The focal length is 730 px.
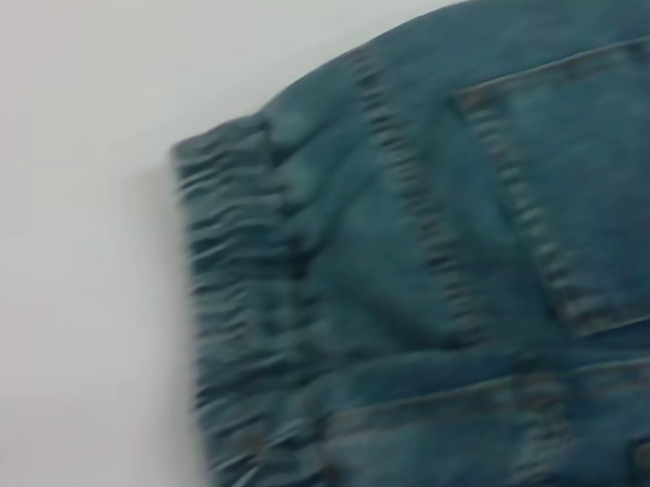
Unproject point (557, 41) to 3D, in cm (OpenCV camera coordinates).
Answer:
(10.0, -8.7, 31.9)

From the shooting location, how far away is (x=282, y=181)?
28.6cm

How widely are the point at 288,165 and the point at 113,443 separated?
12.0cm

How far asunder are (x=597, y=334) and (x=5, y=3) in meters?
0.303

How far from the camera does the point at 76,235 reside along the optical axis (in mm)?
289

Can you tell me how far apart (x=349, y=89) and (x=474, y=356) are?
129 mm

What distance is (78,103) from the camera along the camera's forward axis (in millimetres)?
321

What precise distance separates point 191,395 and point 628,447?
143mm

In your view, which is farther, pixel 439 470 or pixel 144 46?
pixel 144 46

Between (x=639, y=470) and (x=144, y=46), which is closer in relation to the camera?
(x=639, y=470)

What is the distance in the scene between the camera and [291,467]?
23.2 centimetres

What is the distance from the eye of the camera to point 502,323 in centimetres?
26.3

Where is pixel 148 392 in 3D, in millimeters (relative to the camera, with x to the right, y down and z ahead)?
(-62, 53, 260)

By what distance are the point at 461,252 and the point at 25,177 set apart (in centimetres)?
17.9

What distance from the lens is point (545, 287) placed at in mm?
270

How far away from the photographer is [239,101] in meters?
0.319

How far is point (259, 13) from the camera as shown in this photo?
34.5 cm

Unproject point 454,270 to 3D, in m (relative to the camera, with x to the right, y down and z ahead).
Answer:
(0.048, 0.010, 0.273)

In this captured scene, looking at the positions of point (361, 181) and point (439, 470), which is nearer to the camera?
point (439, 470)

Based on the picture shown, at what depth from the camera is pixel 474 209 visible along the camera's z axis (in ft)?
0.932

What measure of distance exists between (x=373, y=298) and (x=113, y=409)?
99mm
